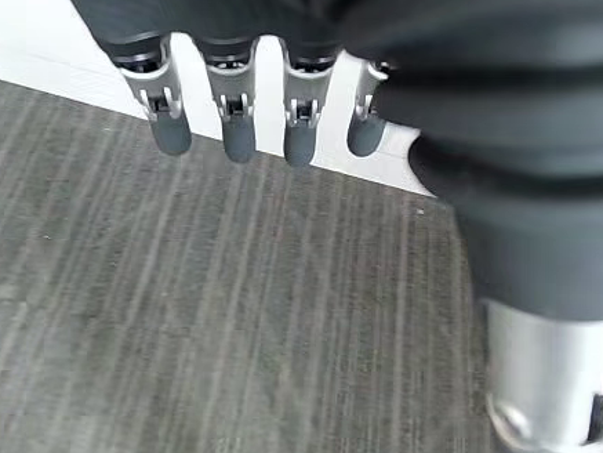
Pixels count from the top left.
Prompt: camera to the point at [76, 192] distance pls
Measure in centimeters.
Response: 74.0 centimeters

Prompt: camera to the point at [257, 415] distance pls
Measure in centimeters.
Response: 65.2 centimeters

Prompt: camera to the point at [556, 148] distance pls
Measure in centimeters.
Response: 4.6 centimeters

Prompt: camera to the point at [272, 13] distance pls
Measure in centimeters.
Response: 7.5 centimeters

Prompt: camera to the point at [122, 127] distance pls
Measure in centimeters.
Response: 81.2 centimeters

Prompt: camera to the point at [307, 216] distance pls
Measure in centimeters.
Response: 82.1 centimeters

